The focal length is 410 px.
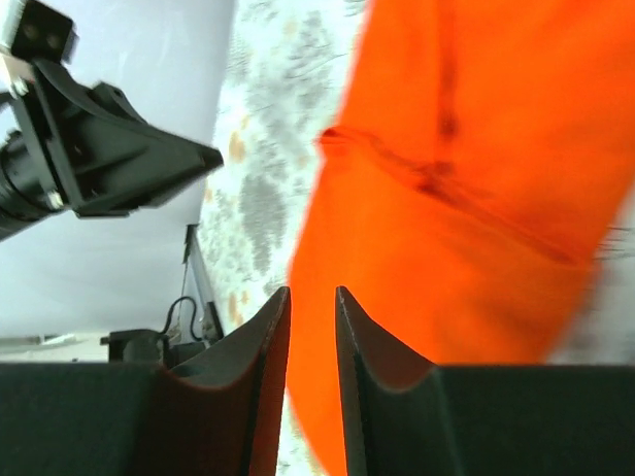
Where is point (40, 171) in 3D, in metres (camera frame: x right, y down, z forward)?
(-0.178, -0.043, 0.258)

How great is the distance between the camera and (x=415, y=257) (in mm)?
204

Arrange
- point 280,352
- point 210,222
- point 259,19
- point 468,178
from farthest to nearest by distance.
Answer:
point 210,222 → point 259,19 → point 468,178 → point 280,352

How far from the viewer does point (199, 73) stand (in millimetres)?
643

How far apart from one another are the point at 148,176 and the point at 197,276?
1.680 feet

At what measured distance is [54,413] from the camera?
31mm

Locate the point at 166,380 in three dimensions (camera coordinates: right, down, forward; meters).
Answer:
(-0.015, 0.014, 0.039)

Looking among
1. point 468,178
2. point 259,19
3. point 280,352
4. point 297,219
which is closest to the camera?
point 280,352

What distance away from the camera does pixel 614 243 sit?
0.450ft

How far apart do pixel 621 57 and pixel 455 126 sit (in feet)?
0.213

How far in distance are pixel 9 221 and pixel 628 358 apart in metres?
0.371

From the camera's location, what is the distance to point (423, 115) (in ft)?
0.658

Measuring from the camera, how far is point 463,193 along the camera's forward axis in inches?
7.05

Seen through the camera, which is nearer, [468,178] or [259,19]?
[468,178]

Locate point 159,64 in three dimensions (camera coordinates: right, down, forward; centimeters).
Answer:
(-24.1, -26.5, 61.5)

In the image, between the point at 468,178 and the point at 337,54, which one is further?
the point at 337,54

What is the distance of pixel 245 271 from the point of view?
19.36 inches

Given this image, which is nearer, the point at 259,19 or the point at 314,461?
the point at 314,461

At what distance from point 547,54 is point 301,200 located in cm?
23.6

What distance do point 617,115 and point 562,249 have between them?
0.047m

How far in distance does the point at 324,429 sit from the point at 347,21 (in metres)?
0.293

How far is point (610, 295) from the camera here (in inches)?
5.43

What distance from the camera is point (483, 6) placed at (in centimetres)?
17.1
